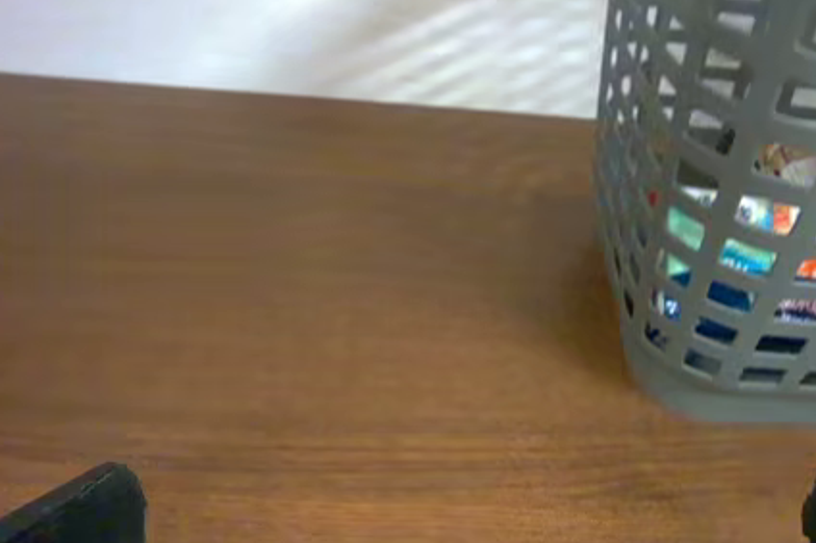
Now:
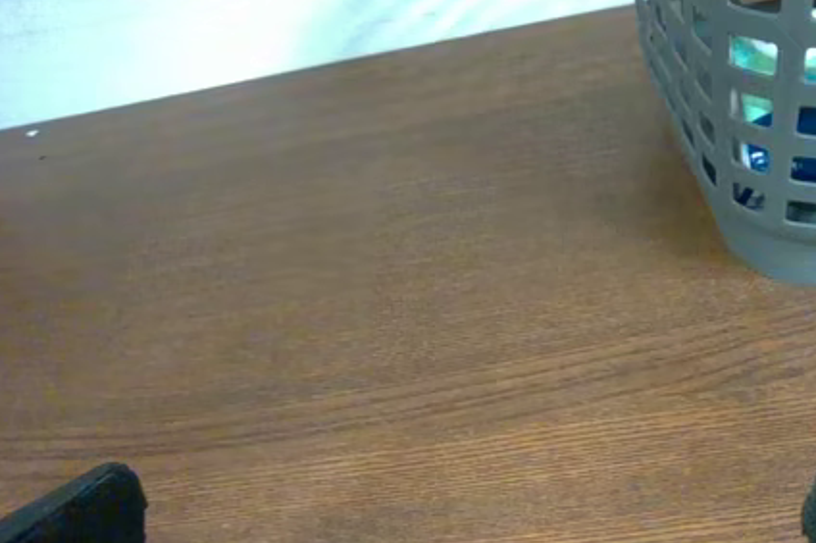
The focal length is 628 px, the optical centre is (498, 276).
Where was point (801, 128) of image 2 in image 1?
[711, 295]
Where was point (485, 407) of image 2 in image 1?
[388, 475]
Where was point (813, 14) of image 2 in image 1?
[737, 214]
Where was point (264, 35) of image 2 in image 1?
[241, 53]
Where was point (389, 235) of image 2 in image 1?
[326, 286]
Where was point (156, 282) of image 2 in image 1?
[77, 276]
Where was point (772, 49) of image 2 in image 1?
[701, 229]
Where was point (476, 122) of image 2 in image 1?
[428, 194]
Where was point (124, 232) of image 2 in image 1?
[50, 214]
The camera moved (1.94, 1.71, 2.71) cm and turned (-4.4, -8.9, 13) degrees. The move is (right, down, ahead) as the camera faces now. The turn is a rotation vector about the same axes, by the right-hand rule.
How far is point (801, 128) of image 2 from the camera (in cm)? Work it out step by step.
Same point in image 1: (711, 295)
Lens distortion: small
Without the rotation = (711, 295) rotated by (4.4, 8.9, -13) degrees = (820, 183)
Disparity in y = 183 - 128 = 55 px
Pixels from centre = 183 - 276 = -93 px
Depth = (focal length * move down - pixels from centre * move ahead) / disparity = (628 * 1.71 - (-93) * 2.71) / 55 = (1073.88 - (-252.03)) / 55 = 1325.91 / 55 = 24.1 cm
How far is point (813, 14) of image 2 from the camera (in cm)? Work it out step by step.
Same point in image 1: (737, 214)
Lens distortion: small
Without the rotation = (737, 214) rotated by (4.4, 8.9, -13) degrees = (832, 90)
Disparity in y = 90 - 14 = 76 px
Pixels from centre = 90 - 276 = -186 px
Depth = (focal length * move down - pixels from centre * move ahead) / disparity = (628 * 1.71 - (-186) * 2.71) / 76 = (1073.88 - (-504.06)) / 76 = 1577.94 / 76 = 20.8 cm
